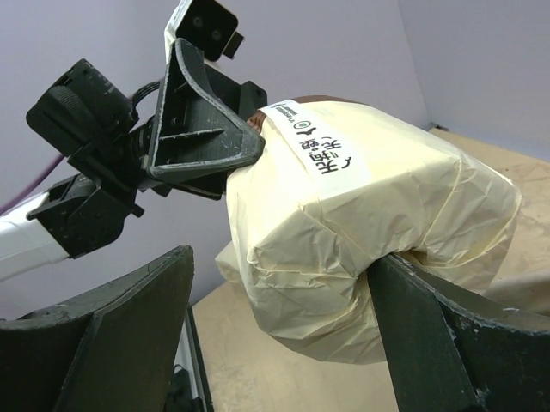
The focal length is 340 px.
Would a small leftward shift of the gripper, as seen by the wrist camera, take it toward or away from the cream-wrapped roll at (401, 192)?
=> away from
Would the cream-wrapped roll be right of centre in a horizontally flipped copy of this image?
=> no
